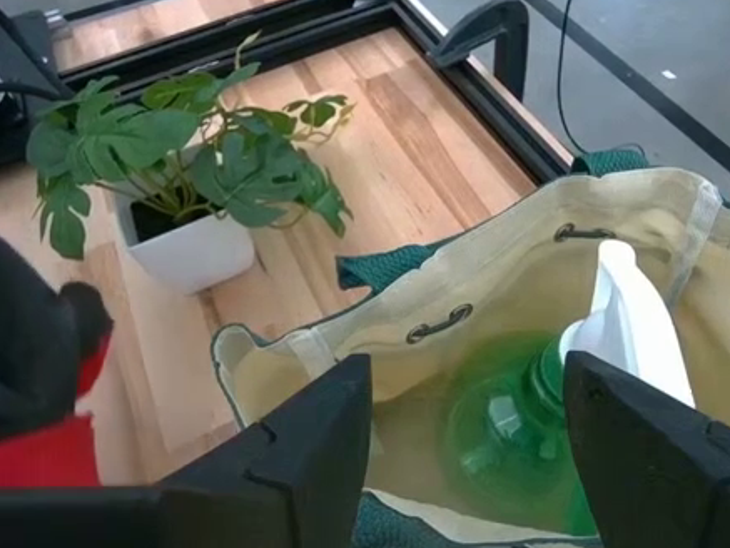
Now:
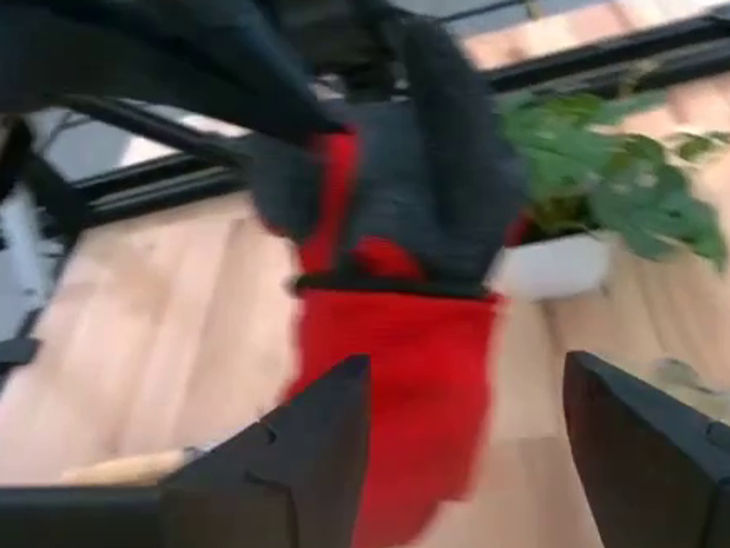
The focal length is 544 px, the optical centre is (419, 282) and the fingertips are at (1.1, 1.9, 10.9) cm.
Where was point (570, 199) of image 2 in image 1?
[188, 185]
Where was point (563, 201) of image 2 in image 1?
[183, 188]
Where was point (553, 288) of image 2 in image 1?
[209, 274]
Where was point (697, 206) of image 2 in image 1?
[305, 168]
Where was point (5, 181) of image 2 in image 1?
out of view
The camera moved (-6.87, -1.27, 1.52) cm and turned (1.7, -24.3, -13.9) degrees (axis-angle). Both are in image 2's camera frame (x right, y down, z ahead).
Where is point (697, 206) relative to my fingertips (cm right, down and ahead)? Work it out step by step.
In image 1: (305, 168)
Lens distortion: small
Without the rotation = (305, 168) rotated by (-1.7, 24.3, 13.9) degrees = (566, 188)
Parallax in x = 566 − 697 = -131 px
Pixels from centre = 566 − 419 = 147 px
Depth = (focal length × move right − pixels from centre × move ahead) / parallax = (544 × (-6.87) − 147 × 1.52) / (-131) = (-3737.28 − 223.44) / (-131) = -3960.72 / (-131) = 30.2 cm
Right of the camera ≈ 15.6 cm
Down from the camera ≈ -4.3 cm
Offset = (right, down, depth) − fingertips = (15.6, -4.3, 30.2) − (1.1, 1.9, 10.9) = (14.5, -6.2, 19.3) cm
Is that point where the fingertips would close? no
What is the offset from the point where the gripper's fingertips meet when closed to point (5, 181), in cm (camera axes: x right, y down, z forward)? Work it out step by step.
In image 1: out of view, so can't triangulate
Depth ≈ 17.5 cm
Right of the camera ≈ -13.5 cm
Down from the camera ≈ -3.3 cm
Offset = (right, down, depth) − fingertips = (-13.5, -3.3, 17.5) − (1.1, 1.9, 10.9) = (-14.6, -5.2, 6.6) cm
Is that point where the fingertips would close? no
